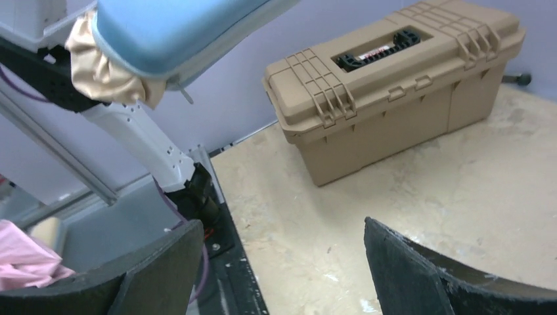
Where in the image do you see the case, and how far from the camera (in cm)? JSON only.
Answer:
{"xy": [394, 86], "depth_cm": 47.6}

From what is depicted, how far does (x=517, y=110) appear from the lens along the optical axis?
0.604 metres

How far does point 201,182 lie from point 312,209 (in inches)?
8.90

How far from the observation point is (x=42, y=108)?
664mm

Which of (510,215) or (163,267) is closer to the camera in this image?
(163,267)

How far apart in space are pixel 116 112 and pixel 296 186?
363 mm

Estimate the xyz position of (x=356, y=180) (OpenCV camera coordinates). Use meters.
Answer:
(0.149, 0.038, 0.589)

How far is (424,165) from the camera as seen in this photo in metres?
0.570

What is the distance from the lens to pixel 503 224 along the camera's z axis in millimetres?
451

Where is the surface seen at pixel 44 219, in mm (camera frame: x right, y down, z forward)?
(-661, 160, 777)

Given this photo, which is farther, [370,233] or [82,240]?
[82,240]

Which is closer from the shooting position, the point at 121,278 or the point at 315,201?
the point at 121,278

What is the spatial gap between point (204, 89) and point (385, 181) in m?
0.524

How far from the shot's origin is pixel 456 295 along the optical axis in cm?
7.1

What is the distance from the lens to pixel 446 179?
0.534 meters

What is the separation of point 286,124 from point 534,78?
0.594 m

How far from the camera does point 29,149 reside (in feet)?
2.329

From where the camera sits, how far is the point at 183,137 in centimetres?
82.7
